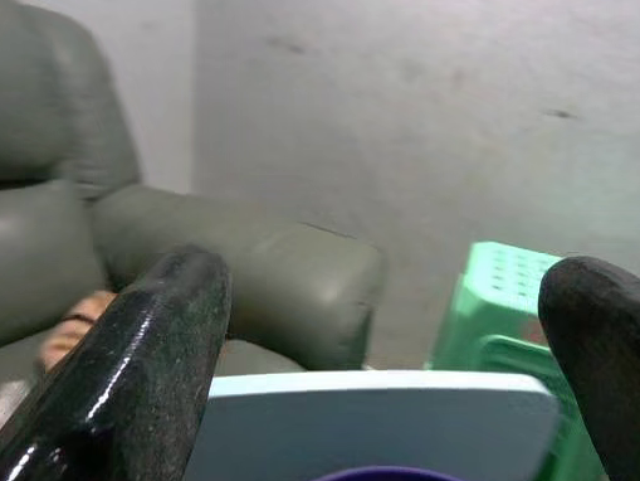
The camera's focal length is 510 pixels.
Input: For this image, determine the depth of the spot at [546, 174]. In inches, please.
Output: 37.7
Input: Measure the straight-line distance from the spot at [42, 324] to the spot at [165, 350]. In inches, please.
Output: 35.8
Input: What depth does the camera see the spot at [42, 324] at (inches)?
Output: 33.8
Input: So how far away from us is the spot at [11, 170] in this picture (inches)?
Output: 33.8
